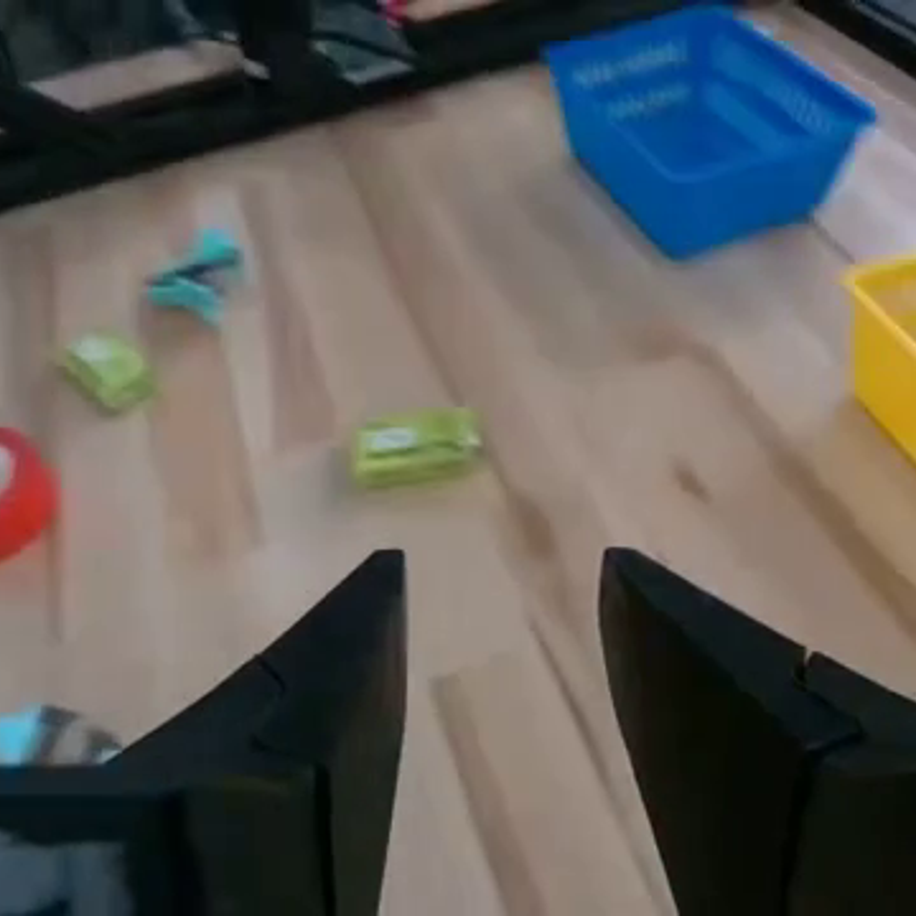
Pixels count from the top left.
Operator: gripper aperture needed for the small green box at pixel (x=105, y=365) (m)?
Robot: 0.031
